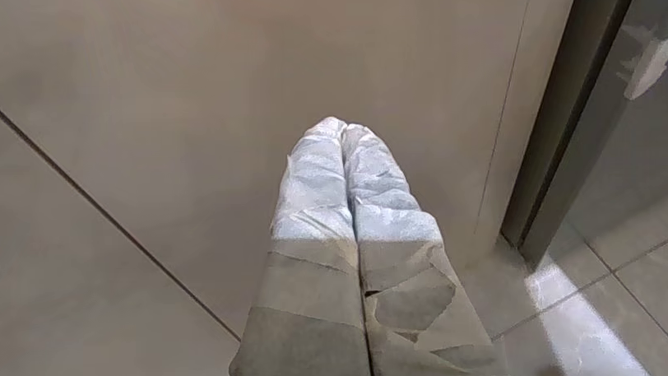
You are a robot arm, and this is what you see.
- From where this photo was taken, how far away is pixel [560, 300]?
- 112 centimetres
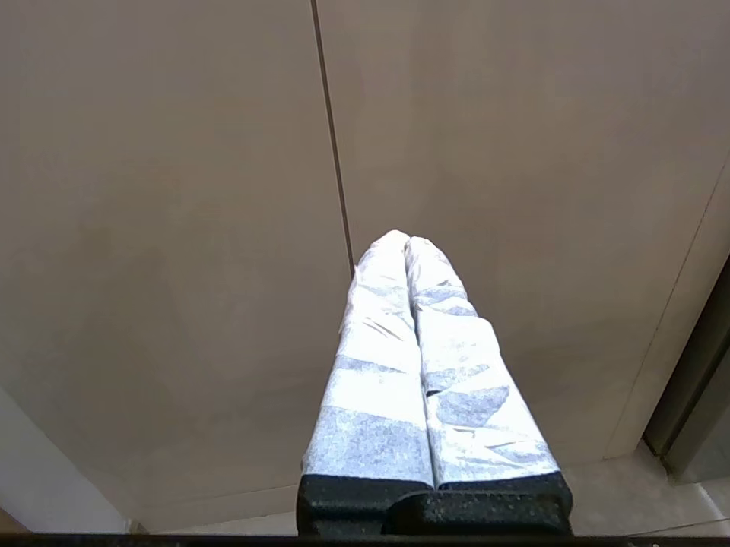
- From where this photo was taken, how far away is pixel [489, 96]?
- 51 centimetres
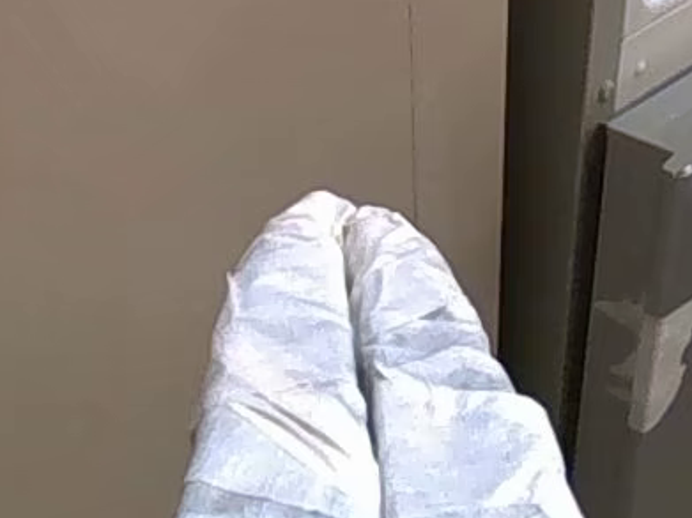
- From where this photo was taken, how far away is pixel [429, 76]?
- 56 centimetres
